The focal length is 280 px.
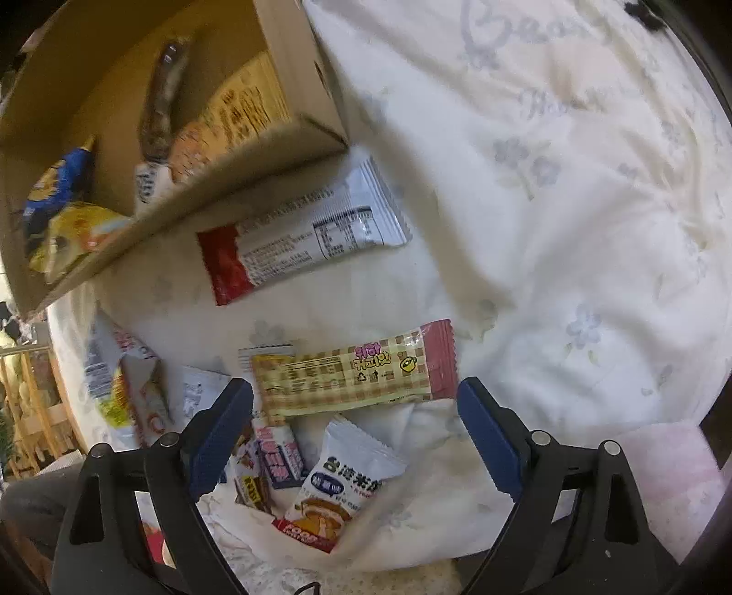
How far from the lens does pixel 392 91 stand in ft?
0.378

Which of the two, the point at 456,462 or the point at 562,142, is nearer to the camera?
the point at 562,142

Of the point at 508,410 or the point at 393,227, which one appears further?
the point at 393,227

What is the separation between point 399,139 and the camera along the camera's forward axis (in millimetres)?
117

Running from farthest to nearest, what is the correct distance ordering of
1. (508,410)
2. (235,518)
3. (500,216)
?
1. (235,518)
2. (500,216)
3. (508,410)

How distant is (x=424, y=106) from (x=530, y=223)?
0.251 ft

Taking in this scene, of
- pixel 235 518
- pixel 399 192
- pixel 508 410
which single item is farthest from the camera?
pixel 235 518

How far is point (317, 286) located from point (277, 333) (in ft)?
0.110

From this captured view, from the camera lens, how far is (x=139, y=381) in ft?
0.435

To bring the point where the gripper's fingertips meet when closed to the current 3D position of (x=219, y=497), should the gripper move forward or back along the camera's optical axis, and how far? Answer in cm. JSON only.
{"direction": "forward", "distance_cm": 3.2}

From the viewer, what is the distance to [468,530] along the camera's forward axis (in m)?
0.121

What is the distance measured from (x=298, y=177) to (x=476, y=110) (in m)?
0.099

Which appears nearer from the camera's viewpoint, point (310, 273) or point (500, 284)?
point (500, 284)

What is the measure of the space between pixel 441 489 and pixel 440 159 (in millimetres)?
167

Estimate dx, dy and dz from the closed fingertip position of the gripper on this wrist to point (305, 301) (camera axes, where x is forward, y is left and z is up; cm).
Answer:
(1.0, 2.6, 3.8)

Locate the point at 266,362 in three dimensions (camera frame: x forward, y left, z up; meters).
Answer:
(0.133, 0.044, -0.029)

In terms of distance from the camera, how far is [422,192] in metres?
0.116

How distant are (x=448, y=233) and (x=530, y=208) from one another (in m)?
0.038

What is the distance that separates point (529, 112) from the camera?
99 millimetres

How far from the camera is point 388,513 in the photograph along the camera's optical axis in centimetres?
13.2

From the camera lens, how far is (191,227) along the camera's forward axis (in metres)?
0.155

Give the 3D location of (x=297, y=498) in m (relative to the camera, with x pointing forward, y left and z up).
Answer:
(0.130, 0.032, -0.110)

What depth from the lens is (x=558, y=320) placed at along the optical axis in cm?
10.8

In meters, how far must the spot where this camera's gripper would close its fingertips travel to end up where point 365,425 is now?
0.025

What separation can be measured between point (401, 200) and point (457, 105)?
0.201ft

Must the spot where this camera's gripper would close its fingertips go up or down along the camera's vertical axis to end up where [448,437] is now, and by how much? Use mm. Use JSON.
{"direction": "down", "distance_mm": 30}

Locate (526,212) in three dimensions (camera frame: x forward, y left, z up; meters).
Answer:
(0.096, -0.071, 0.038)
